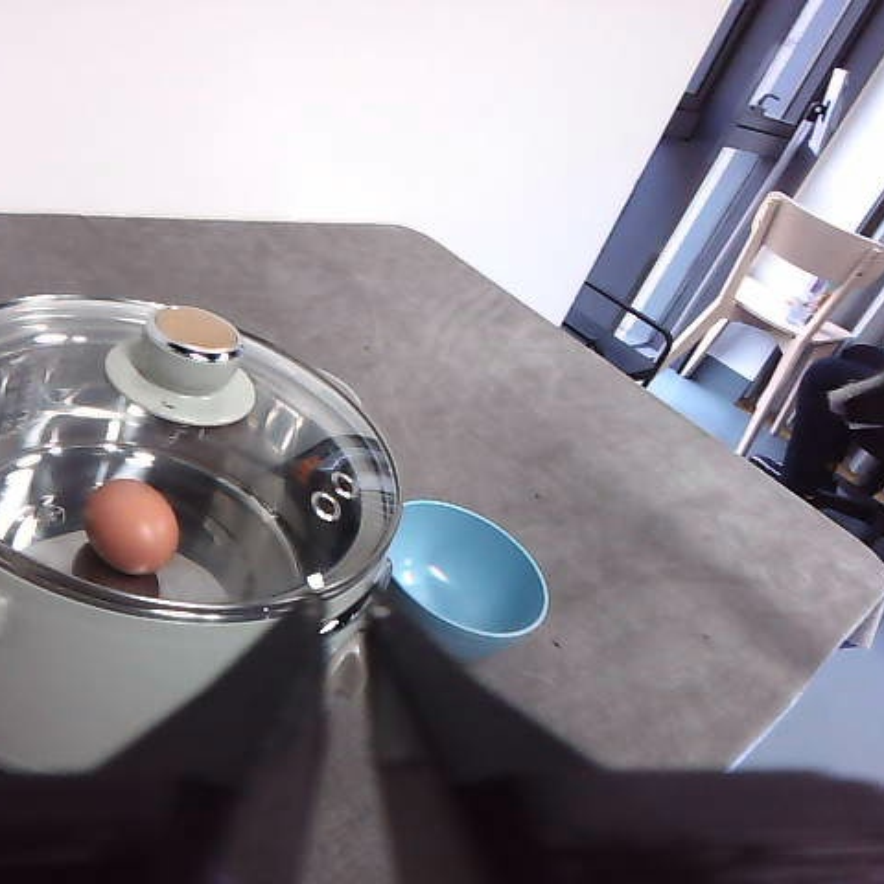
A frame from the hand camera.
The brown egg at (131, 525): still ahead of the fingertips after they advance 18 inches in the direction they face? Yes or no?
No

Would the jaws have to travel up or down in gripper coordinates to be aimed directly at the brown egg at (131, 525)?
Down

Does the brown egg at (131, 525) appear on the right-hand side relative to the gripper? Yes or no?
No

